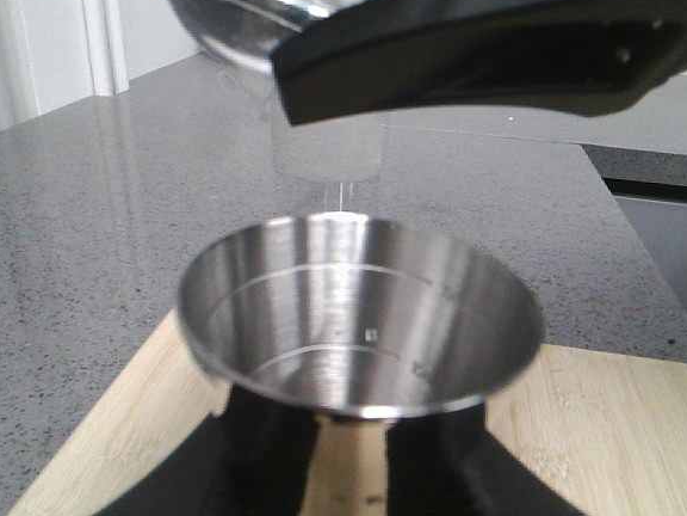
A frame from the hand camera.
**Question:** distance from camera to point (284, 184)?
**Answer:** Depth: 53.6 cm.

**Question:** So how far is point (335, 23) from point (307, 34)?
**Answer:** 0.5 cm

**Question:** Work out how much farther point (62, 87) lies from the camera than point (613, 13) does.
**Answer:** Just about 62.4 cm.

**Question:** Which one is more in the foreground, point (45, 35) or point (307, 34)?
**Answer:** Point (307, 34), by the look of it.

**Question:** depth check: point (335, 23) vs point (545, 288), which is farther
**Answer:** Probably point (545, 288).

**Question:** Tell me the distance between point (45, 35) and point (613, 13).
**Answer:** Looks like 72.9 cm.

